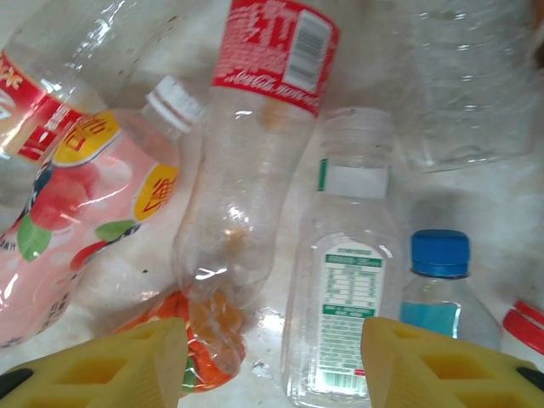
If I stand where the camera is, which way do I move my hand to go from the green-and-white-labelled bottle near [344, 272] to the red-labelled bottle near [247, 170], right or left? left
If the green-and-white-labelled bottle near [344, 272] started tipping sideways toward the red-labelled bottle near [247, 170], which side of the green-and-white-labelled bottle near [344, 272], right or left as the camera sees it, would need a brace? left
